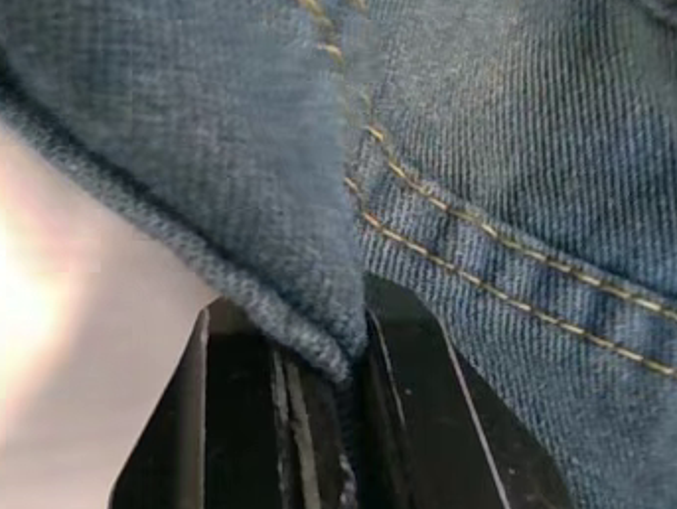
What is the true 3D distance from the spot at (407, 168) to the spot at (486, 85)? Roughly is fine. Answer: roughly 17 millimeters
Please report the distance between the lens and the spot at (498, 289). Roughly is fine. Answer: roughly 108 millimeters
whats closer to the camera the spot at (423, 54) or the spot at (164, 225) Answer: the spot at (164, 225)
Length of the straight line joining the spot at (423, 54) and the spot at (606, 202)? Roughly is fine. Answer: roughly 33 millimeters
Can you tell how far the spot at (99, 16) is from the camera? Roughly is fine. Answer: roughly 62 millimeters
